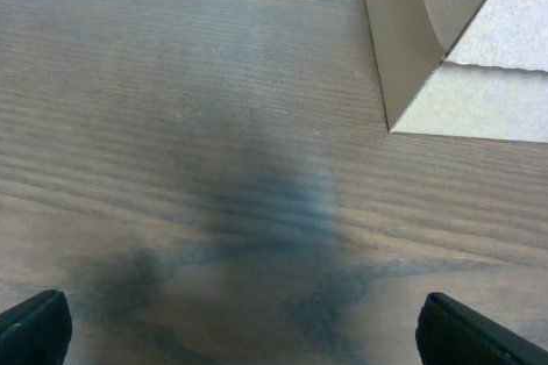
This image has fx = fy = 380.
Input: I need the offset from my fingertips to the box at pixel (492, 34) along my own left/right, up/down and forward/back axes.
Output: Estimate: 0.102 m right, 0.058 m up and 0.090 m forward.
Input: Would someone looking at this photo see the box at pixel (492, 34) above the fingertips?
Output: Yes.
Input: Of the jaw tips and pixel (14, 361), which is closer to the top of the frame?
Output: The jaw tips are nearer the top of the frame than pixel (14, 361).
